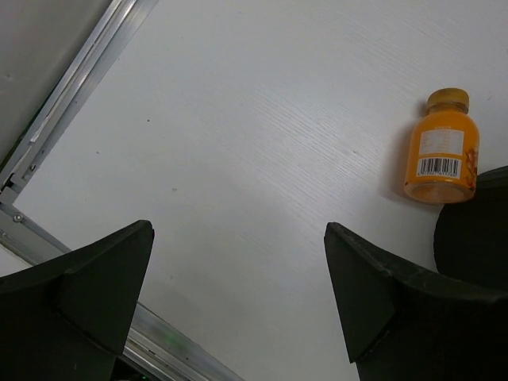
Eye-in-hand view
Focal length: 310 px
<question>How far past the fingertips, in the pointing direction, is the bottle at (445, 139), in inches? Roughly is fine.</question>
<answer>6 in</answer>
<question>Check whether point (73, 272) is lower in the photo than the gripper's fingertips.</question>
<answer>Yes</answer>
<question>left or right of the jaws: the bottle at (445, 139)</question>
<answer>Right</answer>
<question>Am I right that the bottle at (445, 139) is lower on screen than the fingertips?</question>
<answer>No</answer>
